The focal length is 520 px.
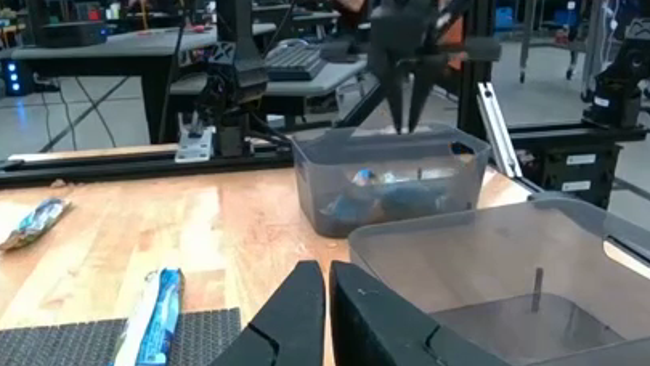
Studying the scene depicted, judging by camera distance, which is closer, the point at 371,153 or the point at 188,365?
the point at 188,365

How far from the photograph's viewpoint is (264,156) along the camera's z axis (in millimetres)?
745

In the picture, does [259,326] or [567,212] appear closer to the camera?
[259,326]

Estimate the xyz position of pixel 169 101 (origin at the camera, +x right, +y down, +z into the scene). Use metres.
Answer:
(-0.312, -0.161, 1.011)

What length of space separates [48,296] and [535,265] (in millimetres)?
413

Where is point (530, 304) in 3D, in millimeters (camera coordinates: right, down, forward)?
(159, 95, 423)

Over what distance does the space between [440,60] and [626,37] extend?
1.235ft

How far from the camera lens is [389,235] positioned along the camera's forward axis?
38.6 cm

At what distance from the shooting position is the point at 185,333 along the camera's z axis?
15.19 inches

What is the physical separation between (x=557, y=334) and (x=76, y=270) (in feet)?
1.362

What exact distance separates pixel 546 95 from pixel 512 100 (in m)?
0.299

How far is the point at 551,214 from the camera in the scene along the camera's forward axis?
41.8 cm

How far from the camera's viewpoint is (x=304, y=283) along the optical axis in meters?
0.093

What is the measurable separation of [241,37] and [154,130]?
1.535 ft

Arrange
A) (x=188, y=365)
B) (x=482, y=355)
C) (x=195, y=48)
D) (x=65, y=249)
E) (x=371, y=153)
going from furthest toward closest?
(x=195, y=48) > (x=371, y=153) > (x=65, y=249) > (x=188, y=365) > (x=482, y=355)

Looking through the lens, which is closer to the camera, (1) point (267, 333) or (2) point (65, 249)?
(1) point (267, 333)

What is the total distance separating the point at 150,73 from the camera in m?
1.080

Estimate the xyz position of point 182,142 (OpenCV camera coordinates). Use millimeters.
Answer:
(-228, -65, 806)

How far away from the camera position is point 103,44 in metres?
1.186

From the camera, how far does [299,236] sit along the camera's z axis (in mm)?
539

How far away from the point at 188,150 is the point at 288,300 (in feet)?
2.352

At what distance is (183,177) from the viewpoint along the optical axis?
71.6 centimetres

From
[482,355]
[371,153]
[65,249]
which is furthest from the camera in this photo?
[371,153]
